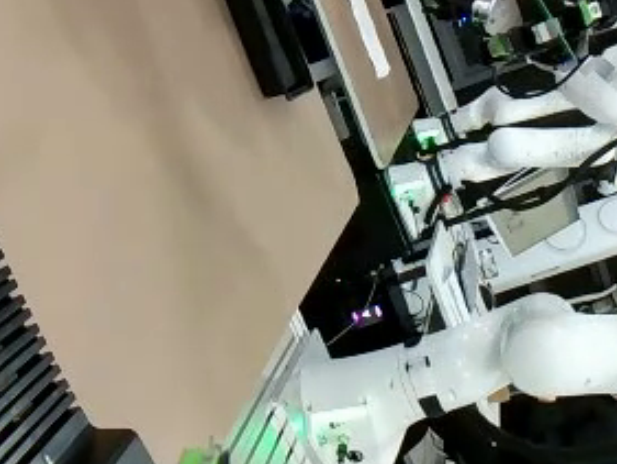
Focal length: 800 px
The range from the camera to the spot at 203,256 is 64cm.
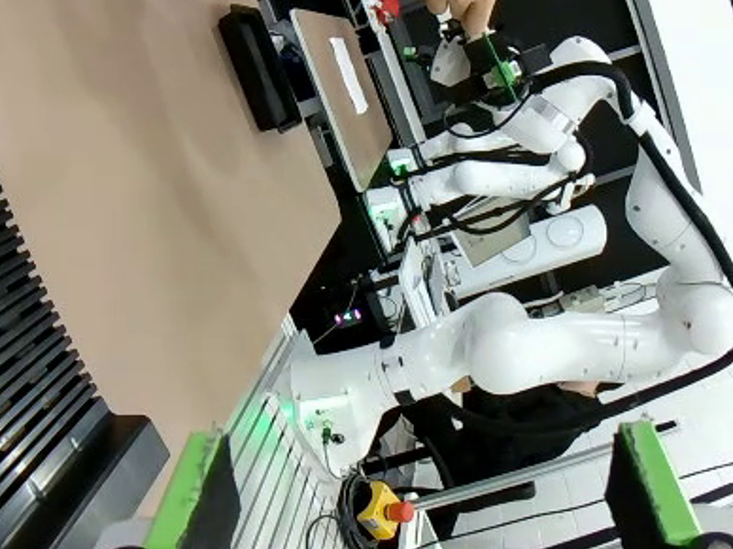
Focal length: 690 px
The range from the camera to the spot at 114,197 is 51cm.
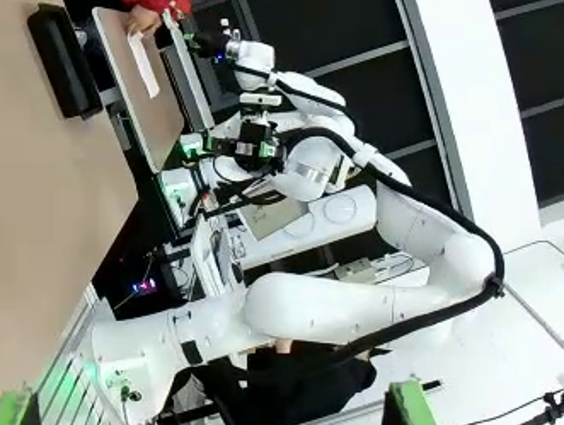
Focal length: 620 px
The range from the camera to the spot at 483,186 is 496cm.
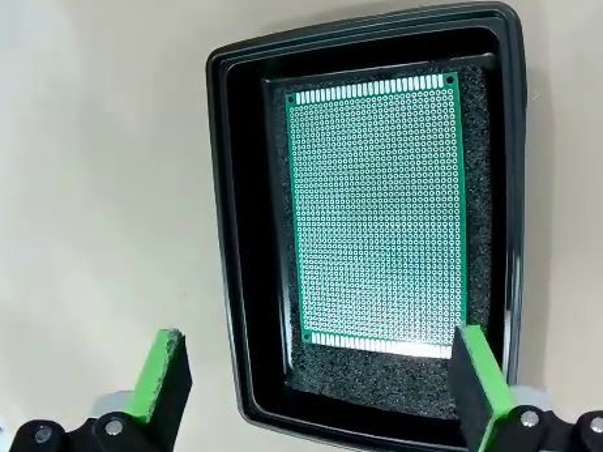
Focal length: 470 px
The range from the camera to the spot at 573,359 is 18cm.
